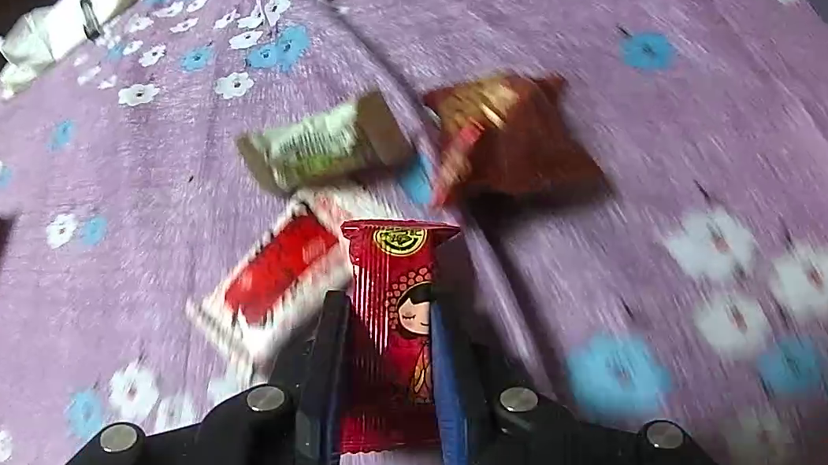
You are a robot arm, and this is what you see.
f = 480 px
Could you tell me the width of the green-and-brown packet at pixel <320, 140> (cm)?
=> ~2.5 cm
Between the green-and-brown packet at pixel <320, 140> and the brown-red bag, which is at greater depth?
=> The green-and-brown packet
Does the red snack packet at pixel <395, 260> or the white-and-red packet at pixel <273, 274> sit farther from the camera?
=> The white-and-red packet
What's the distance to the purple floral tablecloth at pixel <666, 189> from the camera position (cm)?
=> ~13.1 cm
